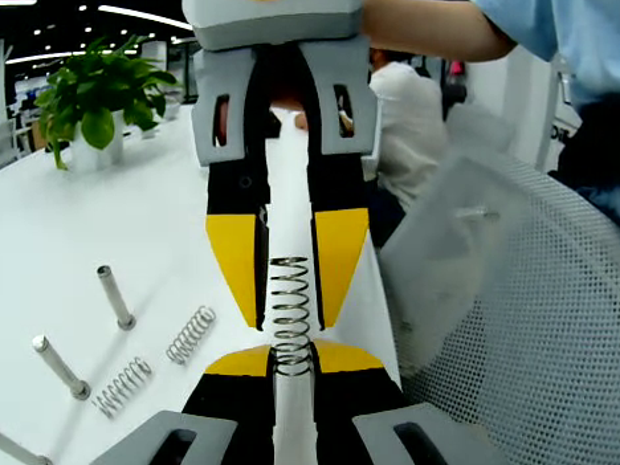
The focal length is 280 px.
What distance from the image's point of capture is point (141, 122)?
1.658ft

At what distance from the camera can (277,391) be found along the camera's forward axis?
0.166 metres

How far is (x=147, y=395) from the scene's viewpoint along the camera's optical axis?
143 mm

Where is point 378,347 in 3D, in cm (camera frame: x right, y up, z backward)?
(5.4, -9.0, -20.4)

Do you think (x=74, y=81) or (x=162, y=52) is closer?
(x=74, y=81)

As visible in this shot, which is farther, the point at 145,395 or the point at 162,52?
the point at 162,52

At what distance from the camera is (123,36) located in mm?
3743

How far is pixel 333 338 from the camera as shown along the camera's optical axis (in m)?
0.210

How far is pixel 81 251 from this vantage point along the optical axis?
25.8cm

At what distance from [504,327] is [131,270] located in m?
0.344

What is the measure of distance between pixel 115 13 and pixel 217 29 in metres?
6.100

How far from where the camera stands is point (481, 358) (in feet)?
0.576

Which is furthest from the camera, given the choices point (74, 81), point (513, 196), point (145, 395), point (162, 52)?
point (162, 52)

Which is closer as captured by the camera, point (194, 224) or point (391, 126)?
point (194, 224)

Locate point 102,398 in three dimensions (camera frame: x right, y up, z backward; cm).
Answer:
(-13.9, -11.9, -12.9)

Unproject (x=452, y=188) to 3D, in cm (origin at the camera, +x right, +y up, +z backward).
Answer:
(14.0, 4.0, -24.8)

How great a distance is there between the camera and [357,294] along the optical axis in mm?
256

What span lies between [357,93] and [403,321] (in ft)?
0.678

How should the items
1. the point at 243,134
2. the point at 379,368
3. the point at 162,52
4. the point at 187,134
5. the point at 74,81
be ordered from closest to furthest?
the point at 379,368 < the point at 243,134 < the point at 74,81 < the point at 187,134 < the point at 162,52

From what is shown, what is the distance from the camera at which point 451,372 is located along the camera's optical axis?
18.9 centimetres

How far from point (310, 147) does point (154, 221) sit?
0.307m

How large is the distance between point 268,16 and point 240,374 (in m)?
0.134

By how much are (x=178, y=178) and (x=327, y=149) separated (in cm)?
44.9
